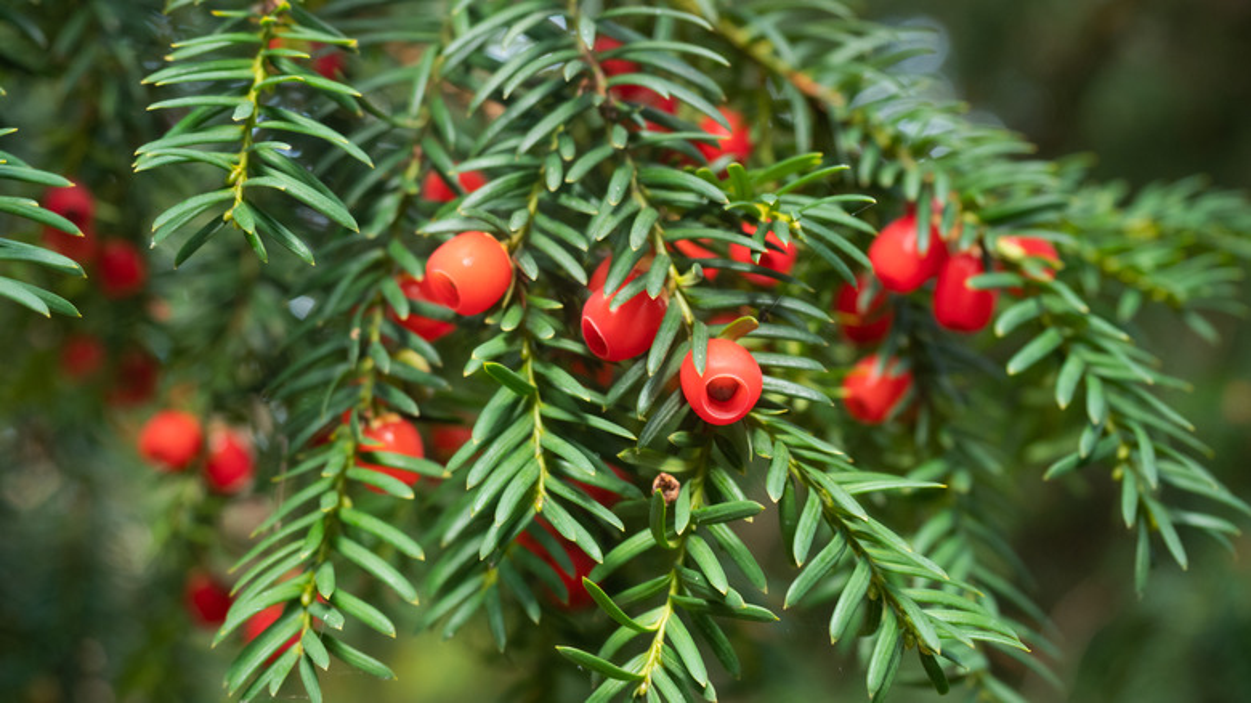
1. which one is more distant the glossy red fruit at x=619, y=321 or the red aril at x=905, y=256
red aril
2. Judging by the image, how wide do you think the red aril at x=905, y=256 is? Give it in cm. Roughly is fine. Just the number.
1
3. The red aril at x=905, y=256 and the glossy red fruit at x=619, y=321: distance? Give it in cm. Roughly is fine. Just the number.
5
